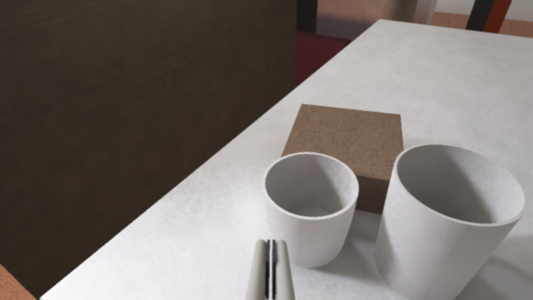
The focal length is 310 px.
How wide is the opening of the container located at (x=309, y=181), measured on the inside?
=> About 0.09 m
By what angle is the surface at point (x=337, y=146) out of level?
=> About 0°
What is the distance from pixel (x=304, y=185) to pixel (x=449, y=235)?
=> About 0.17 m
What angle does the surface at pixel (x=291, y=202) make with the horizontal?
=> About 83°
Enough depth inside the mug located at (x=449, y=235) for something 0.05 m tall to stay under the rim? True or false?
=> True
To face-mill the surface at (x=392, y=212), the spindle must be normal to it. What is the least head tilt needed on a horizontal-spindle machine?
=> About 2°
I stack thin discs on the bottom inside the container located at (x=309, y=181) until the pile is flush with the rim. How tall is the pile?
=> About 0.08 m
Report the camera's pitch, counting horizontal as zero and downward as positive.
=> About 38°
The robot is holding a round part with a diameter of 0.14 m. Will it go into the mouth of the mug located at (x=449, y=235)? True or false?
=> False
